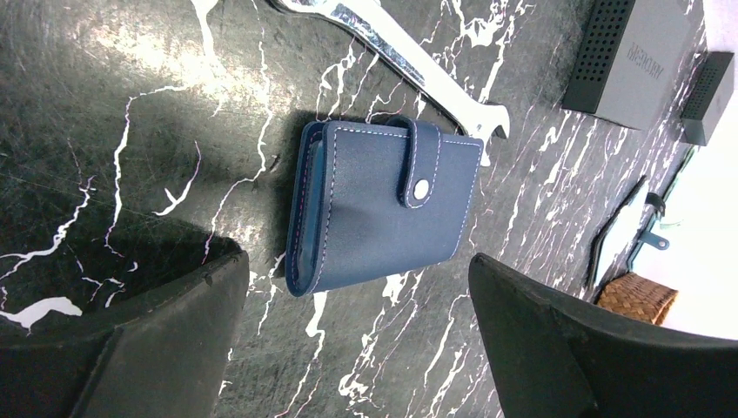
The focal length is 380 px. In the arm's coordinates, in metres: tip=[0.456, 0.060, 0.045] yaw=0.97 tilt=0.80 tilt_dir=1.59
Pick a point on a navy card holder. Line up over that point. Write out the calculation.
Navy card holder: pixel (385, 180)
Where the gripper would land: (339, 246)
Error right in the image: about 0.027 m
Error up in the image: about 0.022 m
Image right, in the arm's axes = (cos(yaw), sin(yaw)) = (cos(0.97), sin(0.97)) = (0.565, 0.825)
Image up, in the arm's axes = (-sin(yaw), cos(yaw)) = (-0.825, 0.565)
Move = error right * image right + error up * image up = 0.027 * (0.565, 0.825) + 0.022 * (-0.825, 0.565) = (-0.003, 0.035) m
New position = tip + move = (0.456, 0.060) + (-0.003, 0.035) = (0.453, 0.095) m
Distance to move = sqrt((-0.003)^2 + 0.035^2) = 0.035 m
Lined up already (within 0.02 m)? 0.035 >= 0.02, so no
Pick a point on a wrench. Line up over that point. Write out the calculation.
Wrench: pixel (359, 16)
Where the gripper would land: (339, 246)
Error right in the image: about 0.026 m
Error up in the image: about 0.087 m
Image right, in the arm's axes = (cos(yaw), sin(yaw)) = (cos(0.97), sin(0.97)) = (0.565, 0.825)
Image up, in the arm's axes = (-sin(yaw), cos(yaw)) = (-0.825, 0.565)
Move = error right * image right + error up * image up = 0.026 * (0.565, 0.825) + 0.087 * (-0.825, 0.565) = (-0.057, 0.071) m
New position = tip + move = (0.456, 0.060) + (-0.057, 0.071) = (0.399, 0.131) m
Distance to move = sqrt((-0.057)^2 + 0.071^2) = 0.091 m
Lined up already (within 0.02 m)? 0.091 >= 0.02, so no
